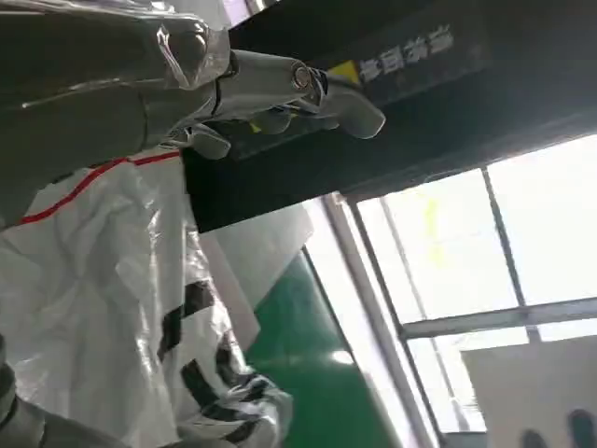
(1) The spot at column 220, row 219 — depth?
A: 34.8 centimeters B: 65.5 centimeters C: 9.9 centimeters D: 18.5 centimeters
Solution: A
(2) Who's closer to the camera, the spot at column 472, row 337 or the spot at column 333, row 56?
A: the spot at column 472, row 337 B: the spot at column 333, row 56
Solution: B
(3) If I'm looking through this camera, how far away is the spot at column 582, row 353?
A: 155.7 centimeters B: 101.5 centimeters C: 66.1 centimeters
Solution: A
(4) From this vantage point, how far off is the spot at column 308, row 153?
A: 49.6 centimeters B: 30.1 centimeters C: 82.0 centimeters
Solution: B
